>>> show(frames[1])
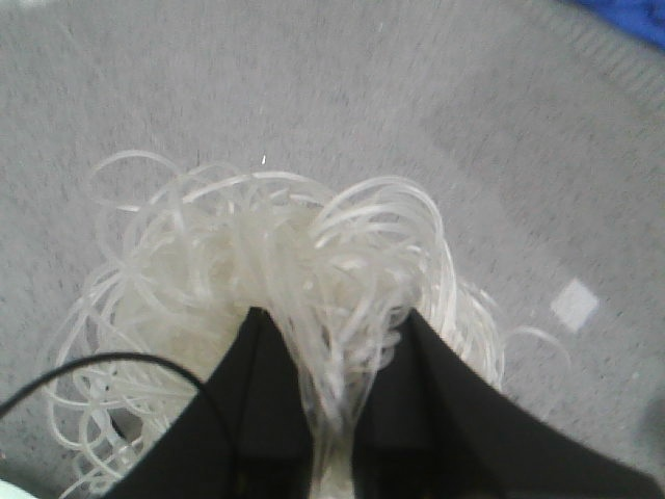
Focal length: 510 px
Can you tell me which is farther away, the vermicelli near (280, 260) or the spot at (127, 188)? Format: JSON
{"value": "spot at (127, 188)"}
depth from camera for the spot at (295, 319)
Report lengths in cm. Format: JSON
{"value_cm": 10.4}
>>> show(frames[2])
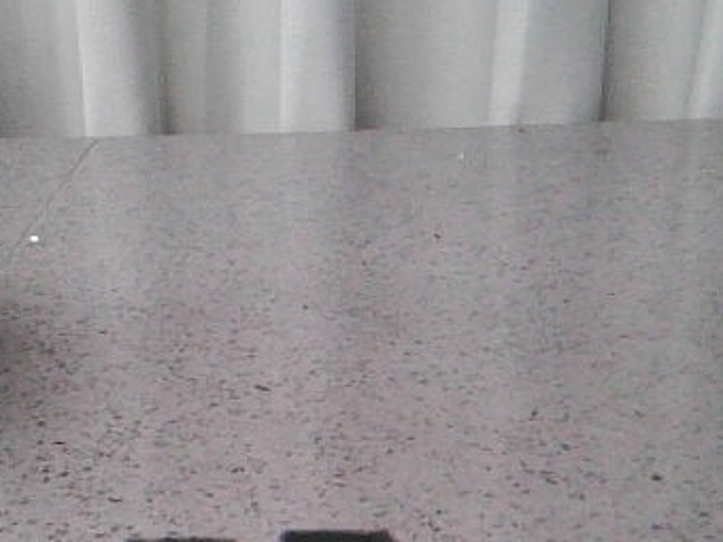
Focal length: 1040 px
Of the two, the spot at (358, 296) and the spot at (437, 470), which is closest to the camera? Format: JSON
{"value": "spot at (437, 470)"}
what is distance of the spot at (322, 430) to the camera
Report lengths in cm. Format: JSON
{"value_cm": 33.5}
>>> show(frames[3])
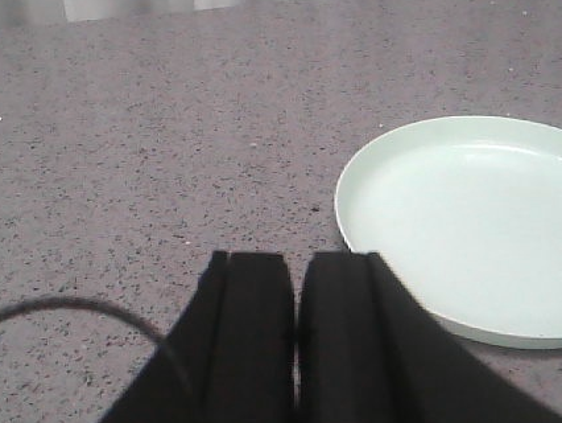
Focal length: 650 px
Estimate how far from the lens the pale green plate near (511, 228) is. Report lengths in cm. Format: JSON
{"value_cm": 37.3}
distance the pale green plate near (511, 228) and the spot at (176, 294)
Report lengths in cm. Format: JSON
{"value_cm": 19.2}
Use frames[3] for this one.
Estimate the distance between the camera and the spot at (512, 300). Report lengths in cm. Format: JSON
{"value_cm": 33.2}
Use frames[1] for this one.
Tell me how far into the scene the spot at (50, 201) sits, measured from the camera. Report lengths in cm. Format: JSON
{"value_cm": 36.6}
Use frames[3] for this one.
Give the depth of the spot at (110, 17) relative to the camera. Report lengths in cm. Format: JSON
{"value_cm": 64.9}
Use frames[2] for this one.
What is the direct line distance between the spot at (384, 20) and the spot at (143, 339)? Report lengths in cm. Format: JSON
{"value_cm": 38.2}
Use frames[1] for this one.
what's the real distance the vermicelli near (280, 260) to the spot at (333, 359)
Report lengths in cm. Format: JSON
{"value_cm": 2.8}
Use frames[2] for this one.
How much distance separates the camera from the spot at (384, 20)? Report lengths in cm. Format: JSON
{"value_cm": 71.2}
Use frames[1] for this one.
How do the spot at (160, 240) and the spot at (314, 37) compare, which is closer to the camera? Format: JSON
{"value": "spot at (160, 240)"}
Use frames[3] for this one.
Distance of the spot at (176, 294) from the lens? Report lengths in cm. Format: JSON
{"value_cm": 35.0}
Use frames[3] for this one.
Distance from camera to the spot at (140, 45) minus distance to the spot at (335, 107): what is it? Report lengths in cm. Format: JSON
{"value_cm": 10.3}
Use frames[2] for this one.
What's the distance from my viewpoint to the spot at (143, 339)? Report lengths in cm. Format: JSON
{"value_cm": 39.6}
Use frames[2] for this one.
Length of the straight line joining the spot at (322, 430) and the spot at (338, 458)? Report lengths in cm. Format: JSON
{"value_cm": 1.7}
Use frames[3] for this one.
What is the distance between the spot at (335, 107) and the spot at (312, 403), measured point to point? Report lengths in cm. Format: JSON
{"value_cm": 42.5}
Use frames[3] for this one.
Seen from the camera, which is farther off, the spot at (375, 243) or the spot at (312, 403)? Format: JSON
{"value": "spot at (375, 243)"}
